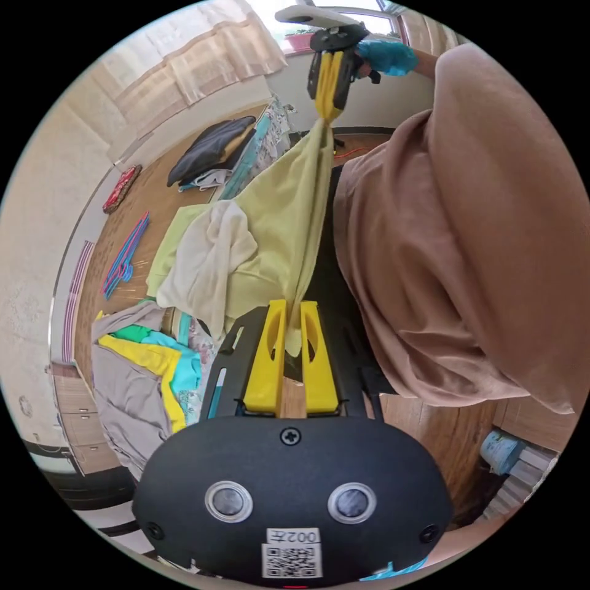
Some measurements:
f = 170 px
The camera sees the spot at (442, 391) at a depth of 13.3 cm.
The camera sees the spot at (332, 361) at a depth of 7.8 cm.
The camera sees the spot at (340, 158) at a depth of 107.9 cm.
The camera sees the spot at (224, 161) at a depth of 45.5 cm.
